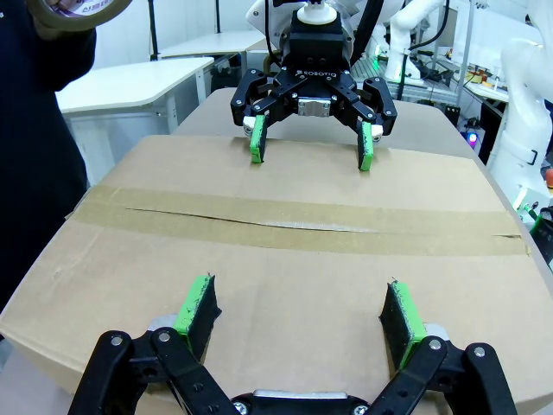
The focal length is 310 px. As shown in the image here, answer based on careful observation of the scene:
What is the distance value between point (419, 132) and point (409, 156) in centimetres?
33.2

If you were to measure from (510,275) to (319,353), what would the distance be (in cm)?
12.6

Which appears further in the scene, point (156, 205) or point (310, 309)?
point (156, 205)

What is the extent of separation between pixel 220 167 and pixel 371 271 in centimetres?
14.8

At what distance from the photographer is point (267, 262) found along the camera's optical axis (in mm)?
167

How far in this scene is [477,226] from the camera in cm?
18.4

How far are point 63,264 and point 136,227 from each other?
55 millimetres

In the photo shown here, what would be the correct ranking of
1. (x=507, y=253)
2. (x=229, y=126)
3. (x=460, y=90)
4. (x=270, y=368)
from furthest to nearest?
(x=460, y=90), (x=229, y=126), (x=507, y=253), (x=270, y=368)

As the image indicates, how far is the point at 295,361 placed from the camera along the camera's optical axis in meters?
0.119

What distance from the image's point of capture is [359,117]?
267 mm

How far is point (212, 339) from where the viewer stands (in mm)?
129

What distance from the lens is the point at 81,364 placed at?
0.113m

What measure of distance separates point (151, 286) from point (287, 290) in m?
0.071

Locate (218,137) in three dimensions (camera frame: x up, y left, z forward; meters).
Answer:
(0.076, 0.059, 0.307)

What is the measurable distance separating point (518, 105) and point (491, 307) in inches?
21.93

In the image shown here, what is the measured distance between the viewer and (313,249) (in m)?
0.174

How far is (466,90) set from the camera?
53.85 inches

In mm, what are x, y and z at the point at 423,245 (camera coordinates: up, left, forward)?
(-20, -88, 173)

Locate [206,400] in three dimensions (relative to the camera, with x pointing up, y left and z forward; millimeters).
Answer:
(-51, 19, 73)

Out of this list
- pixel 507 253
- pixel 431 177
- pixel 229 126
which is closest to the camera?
pixel 507 253

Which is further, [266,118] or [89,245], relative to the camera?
[266,118]

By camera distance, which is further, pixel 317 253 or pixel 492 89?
pixel 492 89

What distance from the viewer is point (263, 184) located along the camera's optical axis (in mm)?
226
